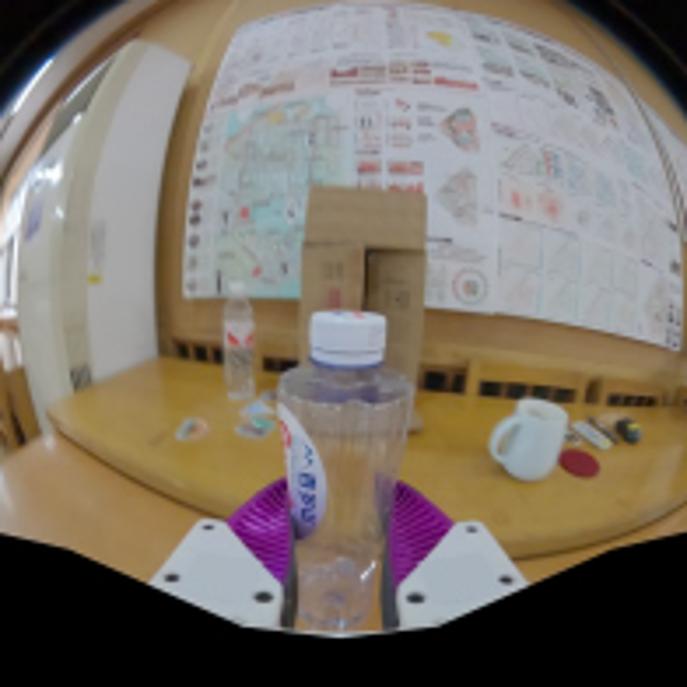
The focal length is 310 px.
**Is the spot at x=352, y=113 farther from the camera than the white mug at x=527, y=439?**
yes

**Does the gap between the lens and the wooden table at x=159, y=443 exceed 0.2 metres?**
yes

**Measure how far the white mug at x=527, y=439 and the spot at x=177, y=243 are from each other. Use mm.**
987 millimetres

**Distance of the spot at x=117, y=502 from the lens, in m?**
0.292 metres

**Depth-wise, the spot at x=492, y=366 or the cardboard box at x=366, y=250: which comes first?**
the cardboard box at x=366, y=250

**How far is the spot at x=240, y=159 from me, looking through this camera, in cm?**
71.8 centimetres

